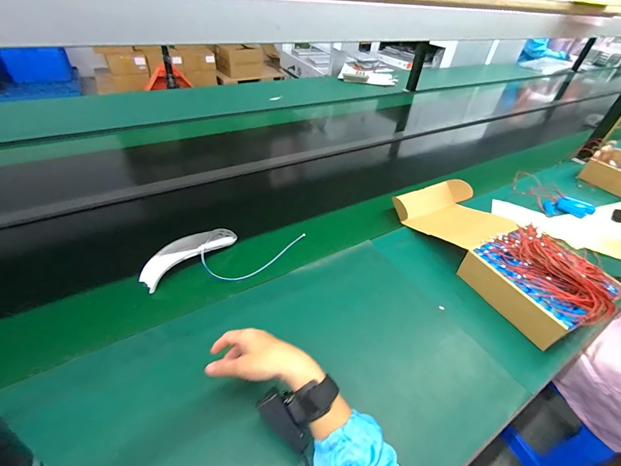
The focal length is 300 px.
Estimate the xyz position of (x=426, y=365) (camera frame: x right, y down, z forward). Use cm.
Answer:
(19.9, 22.8, 51.7)

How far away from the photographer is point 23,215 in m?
0.685

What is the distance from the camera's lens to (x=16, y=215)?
26.56 inches

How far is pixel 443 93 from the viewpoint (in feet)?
7.389

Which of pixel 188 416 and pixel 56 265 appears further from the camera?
pixel 56 265

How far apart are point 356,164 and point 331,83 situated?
1.557ft

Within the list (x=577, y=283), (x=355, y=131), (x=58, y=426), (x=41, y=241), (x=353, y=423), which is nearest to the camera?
(x=353, y=423)

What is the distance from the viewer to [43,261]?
0.854 metres

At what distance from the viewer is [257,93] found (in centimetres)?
174.8

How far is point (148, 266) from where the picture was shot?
558mm

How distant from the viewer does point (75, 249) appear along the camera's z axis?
0.947 metres

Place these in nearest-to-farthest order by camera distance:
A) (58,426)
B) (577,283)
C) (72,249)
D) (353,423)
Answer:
(353,423)
(58,426)
(577,283)
(72,249)

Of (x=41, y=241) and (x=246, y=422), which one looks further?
(x=41, y=241)

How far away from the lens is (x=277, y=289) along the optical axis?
1.882ft

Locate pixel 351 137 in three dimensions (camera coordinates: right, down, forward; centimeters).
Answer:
(26.7, -62.6, 197.1)

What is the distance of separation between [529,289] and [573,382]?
0.426 meters

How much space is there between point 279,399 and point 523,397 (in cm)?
36.0

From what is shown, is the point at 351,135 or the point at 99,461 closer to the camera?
the point at 99,461

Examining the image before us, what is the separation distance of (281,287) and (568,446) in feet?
3.053

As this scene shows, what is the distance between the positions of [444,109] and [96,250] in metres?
2.437

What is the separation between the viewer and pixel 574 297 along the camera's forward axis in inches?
20.02

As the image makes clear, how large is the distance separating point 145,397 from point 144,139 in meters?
1.017

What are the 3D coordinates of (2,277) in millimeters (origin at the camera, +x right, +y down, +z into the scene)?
(-817, 118, 794)
